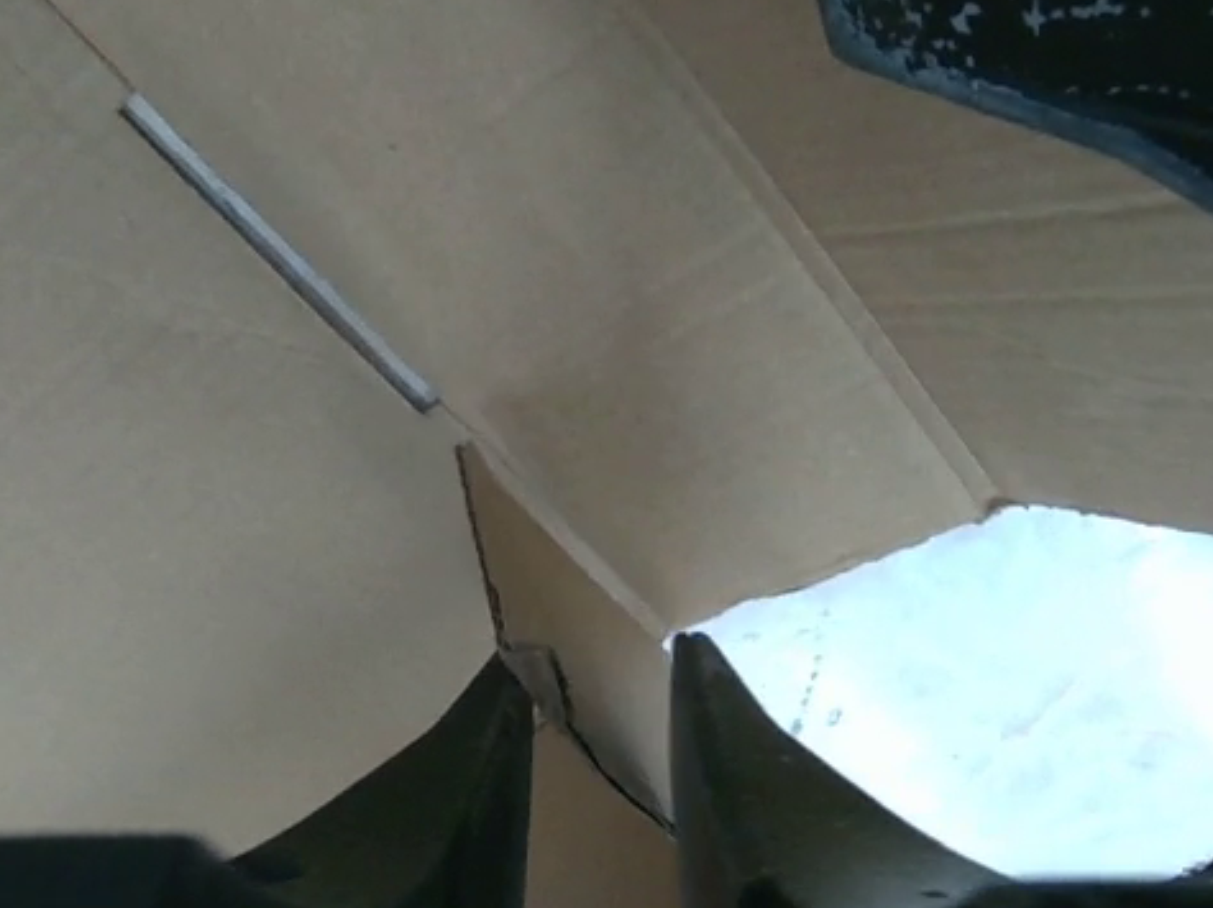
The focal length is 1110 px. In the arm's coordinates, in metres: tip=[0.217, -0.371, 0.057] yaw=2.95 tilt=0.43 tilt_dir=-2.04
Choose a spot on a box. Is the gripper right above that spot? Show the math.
Box: at (3, 556)
Spot straight below the gripper: (576, 524)
Offset right in the picture ≈ -0.092 m
Offset up in the picture ≈ -0.002 m
Picture right, in the arm's axes = (cos(yaw), sin(yaw)) = (cos(2.95), sin(2.95)) = (-0.982, 0.190)
Picture up, in the arm's axes = (-sin(yaw), cos(yaw)) = (-0.190, -0.982)
Move = offset right × picture right + offset up × picture up = -0.092 × (-0.982, 0.190) + (-0.002) × (-0.190, -0.982) = (0.091, -0.016) m
New position = tip + move = (0.217, -0.371) + (0.091, -0.016) = (0.308, -0.387) m
Distance to move = √(0.091² + (-0.016)²) = 0.092 m
Lined up (within 0.02 m)? 0.092 ≥ 0.02, so no
